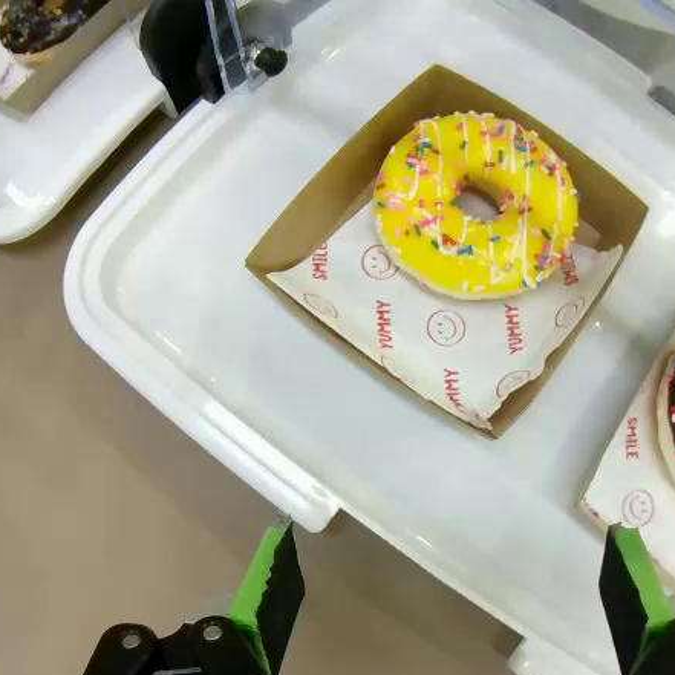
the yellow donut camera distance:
230 mm
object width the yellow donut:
89 mm
